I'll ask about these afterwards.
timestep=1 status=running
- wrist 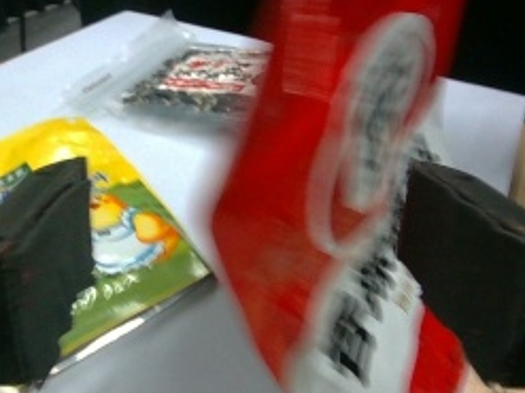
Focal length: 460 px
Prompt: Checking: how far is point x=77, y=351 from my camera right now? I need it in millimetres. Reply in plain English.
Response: Point x=77, y=351 is at a depth of 223 millimeters.

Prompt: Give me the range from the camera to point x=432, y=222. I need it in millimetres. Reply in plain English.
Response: The distance between the lens and point x=432, y=222 is 93 millimeters.

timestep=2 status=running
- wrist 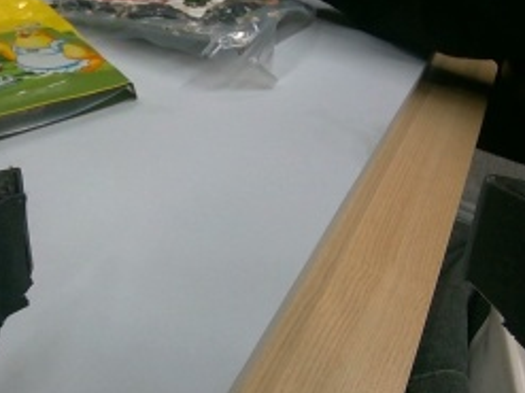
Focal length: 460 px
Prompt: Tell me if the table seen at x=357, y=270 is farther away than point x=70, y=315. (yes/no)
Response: Yes.

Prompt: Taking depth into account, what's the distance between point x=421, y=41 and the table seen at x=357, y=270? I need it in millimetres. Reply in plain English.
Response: A string stretched from point x=421, y=41 to the table seen at x=357, y=270 would measure 250 millimeters.

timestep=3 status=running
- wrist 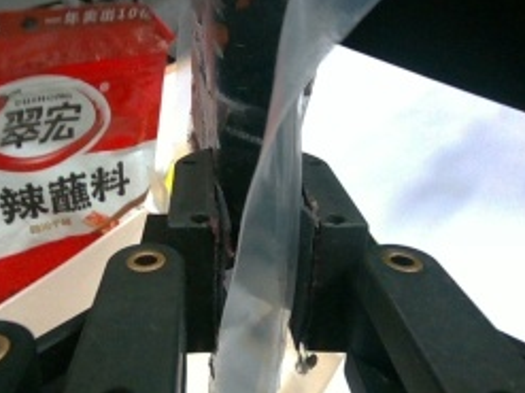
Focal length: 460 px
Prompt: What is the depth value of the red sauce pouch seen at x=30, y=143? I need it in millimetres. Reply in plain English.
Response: Along the camera's viewing axis, the red sauce pouch seen at x=30, y=143 is 248 millimeters out.

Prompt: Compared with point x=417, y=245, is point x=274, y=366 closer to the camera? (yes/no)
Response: Yes.

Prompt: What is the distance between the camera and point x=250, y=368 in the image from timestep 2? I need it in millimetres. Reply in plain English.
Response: The distance between the camera and point x=250, y=368 in the image from timestep 2 comes out to 166 millimeters.

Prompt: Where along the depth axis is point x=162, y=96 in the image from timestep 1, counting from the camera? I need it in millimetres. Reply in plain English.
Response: From where the picture was taken, point x=162, y=96 in the image from timestep 1 is about 398 millimeters away.

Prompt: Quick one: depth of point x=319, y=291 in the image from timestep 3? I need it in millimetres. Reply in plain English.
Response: The camera sees point x=319, y=291 in the image from timestep 3 at a depth of 79 millimeters.

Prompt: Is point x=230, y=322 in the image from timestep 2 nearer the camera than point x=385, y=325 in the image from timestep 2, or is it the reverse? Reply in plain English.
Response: Of point x=230, y=322 in the image from timestep 2 and point x=385, y=325 in the image from timestep 2, the camera is closer to point x=230, y=322 in the image from timestep 2.

